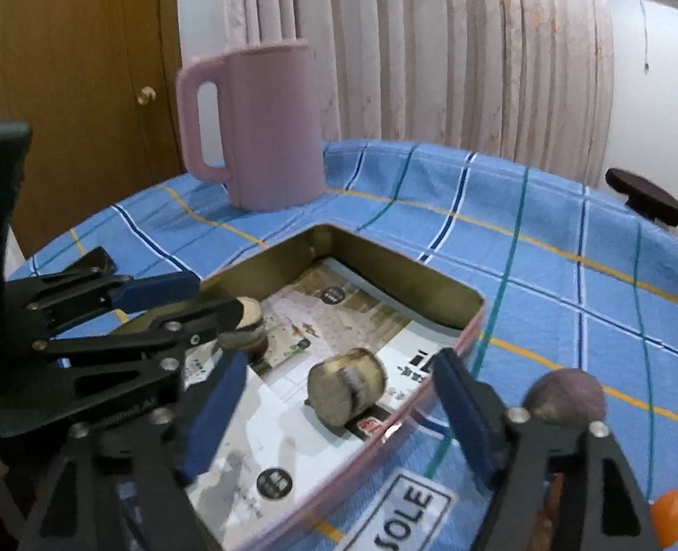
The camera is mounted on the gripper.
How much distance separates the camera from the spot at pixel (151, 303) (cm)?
15.4 cm.

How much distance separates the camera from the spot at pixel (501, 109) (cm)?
107.7 cm.

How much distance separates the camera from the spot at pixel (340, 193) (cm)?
41.0 cm.

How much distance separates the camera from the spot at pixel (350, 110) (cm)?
97.0 cm.

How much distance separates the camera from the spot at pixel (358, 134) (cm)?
100.6 cm.

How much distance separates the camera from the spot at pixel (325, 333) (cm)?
21.3 cm.

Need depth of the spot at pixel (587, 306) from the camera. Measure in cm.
21.0 cm.

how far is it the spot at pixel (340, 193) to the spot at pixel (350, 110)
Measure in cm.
72.7 cm.

